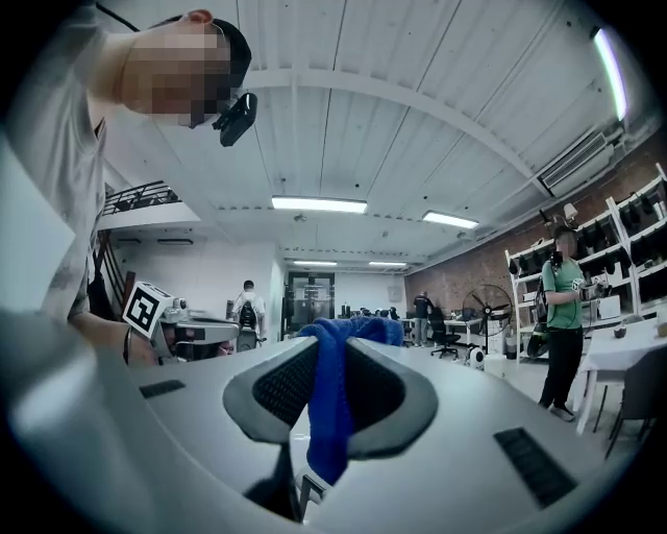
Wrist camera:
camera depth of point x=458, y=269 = 372 cm
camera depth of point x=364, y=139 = 141 cm
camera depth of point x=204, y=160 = 144 cm
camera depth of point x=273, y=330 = 348 cm
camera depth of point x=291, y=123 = 122 cm
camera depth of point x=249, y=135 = 127 cm
